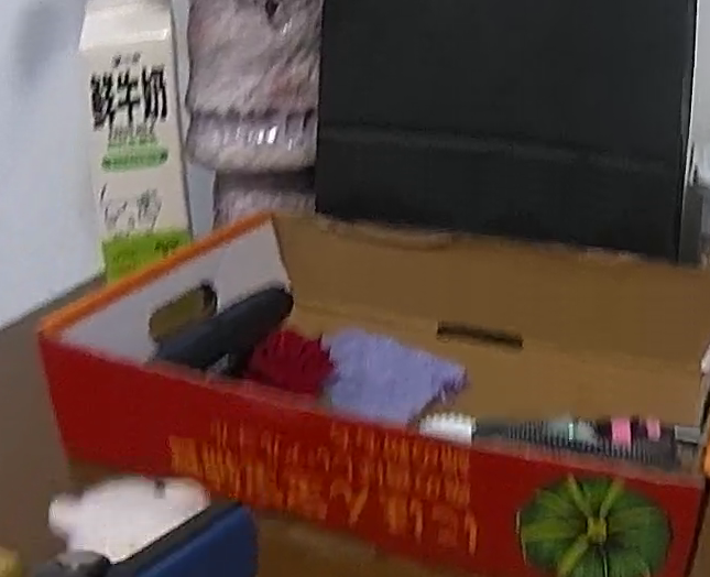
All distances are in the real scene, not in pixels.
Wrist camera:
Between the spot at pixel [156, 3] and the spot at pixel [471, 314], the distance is 33.5 cm.
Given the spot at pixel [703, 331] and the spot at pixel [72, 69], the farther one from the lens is the spot at pixel [72, 69].
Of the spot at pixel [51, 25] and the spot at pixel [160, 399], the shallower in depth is the spot at pixel [160, 399].
